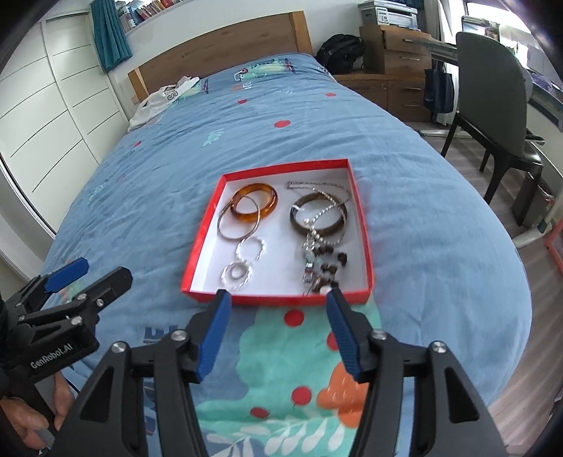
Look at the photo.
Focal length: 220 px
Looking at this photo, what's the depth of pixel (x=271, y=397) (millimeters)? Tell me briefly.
Pixel (x=271, y=397) appears at a camera distance of 164 mm.

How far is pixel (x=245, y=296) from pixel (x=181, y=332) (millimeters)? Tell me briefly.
The 3D distance between pixel (x=245, y=296) and pixel (x=181, y=332) comes to 133 mm.

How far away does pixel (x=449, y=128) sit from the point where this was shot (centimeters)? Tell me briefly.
Along the camera's viewing axis, pixel (x=449, y=128) is 119.2 cm out.

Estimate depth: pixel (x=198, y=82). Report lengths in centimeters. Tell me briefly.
Pixel (x=198, y=82) has a depth from the camera of 116.0 cm.

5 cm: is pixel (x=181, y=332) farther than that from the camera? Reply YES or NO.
YES

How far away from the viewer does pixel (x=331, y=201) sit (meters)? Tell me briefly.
The range from the camera to pixel (x=331, y=201) is 0.288 m.

